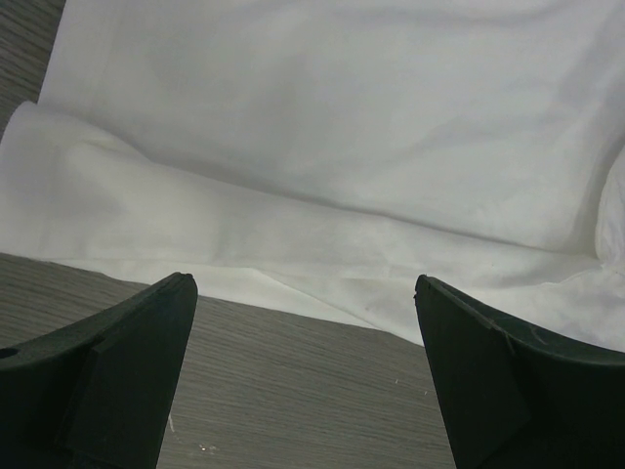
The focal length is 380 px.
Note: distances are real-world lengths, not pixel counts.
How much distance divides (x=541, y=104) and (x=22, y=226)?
1.052 feet

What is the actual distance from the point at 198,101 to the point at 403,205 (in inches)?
5.49

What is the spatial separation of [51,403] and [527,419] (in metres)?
0.09

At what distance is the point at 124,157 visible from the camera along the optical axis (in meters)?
0.20

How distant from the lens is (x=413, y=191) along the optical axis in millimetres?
250

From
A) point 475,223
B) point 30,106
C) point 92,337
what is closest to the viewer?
point 92,337

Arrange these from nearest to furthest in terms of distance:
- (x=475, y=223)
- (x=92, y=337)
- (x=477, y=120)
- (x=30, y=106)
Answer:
(x=92, y=337), (x=30, y=106), (x=477, y=120), (x=475, y=223)

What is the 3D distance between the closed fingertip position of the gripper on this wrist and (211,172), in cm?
9.6

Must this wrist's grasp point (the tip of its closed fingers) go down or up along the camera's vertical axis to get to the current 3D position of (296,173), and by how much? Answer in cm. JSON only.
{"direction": "up", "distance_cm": 5.5}

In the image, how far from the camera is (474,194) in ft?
0.87

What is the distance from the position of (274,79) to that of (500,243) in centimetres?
20.0

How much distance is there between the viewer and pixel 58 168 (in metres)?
0.19

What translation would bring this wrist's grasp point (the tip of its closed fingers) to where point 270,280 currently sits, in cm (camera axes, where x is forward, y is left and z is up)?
(9.0, 2.3, -0.9)

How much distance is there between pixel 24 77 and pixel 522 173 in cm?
30.0

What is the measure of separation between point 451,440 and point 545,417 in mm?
53

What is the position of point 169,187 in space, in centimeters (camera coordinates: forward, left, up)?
(20.5, 7.7, 2.7)

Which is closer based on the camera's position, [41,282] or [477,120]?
[41,282]

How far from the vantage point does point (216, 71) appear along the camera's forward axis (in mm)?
195

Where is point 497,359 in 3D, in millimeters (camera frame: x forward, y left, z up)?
(86, -41, -28)

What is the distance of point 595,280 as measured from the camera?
333mm

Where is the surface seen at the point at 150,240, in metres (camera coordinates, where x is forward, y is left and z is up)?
(0.211, 0.090, -0.002)

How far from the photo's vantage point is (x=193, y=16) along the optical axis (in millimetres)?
184

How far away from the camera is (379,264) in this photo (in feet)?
0.82

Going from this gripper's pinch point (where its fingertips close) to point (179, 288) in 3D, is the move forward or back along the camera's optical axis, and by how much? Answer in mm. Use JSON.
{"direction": "back", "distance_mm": 18}

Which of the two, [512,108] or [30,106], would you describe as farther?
[512,108]

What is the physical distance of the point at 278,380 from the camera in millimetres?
268

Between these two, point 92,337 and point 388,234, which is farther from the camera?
point 388,234
